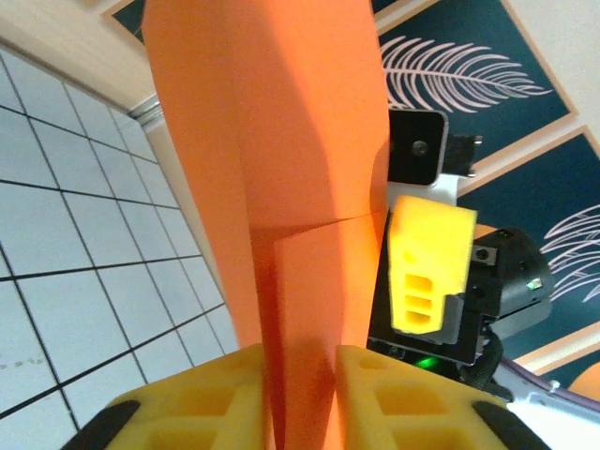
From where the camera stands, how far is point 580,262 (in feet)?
2.05

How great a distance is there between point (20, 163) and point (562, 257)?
0.79m

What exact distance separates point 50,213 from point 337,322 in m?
0.40

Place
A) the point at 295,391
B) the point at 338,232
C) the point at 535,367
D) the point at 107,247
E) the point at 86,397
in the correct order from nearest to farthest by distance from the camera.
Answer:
the point at 295,391
the point at 338,232
the point at 86,397
the point at 107,247
the point at 535,367

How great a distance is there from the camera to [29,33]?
483 mm

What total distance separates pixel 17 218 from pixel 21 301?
8.6cm

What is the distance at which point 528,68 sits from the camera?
64.7 centimetres

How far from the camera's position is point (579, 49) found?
0.63m

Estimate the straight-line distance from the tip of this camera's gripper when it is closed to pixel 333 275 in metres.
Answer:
0.02

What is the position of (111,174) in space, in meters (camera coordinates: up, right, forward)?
(0.077, -0.275, 0.542)

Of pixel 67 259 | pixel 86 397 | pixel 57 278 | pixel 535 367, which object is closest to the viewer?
pixel 86 397

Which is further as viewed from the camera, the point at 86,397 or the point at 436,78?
the point at 436,78

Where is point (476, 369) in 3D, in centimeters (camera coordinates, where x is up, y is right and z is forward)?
(-10.1, 12.7, 26.2)

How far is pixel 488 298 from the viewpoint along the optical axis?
0.591 feet

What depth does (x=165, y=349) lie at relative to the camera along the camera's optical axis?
0.46 m

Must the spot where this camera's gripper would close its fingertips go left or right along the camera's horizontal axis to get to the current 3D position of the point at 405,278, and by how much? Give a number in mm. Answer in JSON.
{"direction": "right", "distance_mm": 39}

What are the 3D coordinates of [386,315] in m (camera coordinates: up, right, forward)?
(-0.044, 0.044, 0.184)

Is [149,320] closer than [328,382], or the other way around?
[328,382]

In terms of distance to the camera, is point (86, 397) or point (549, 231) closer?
point (86, 397)

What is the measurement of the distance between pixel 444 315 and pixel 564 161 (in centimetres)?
65.0

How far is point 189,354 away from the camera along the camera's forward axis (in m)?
0.50

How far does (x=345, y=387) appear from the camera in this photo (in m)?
0.07

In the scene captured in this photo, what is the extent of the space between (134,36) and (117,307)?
0.43 meters

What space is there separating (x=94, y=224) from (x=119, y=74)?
32.7 centimetres

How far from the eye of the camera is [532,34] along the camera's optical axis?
0.65 metres

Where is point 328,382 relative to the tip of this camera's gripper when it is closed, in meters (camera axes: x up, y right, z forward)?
(-0.005, 0.006, 0.000)

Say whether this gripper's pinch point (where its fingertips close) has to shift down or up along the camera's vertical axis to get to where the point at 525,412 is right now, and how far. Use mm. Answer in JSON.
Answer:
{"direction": "down", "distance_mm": 110}
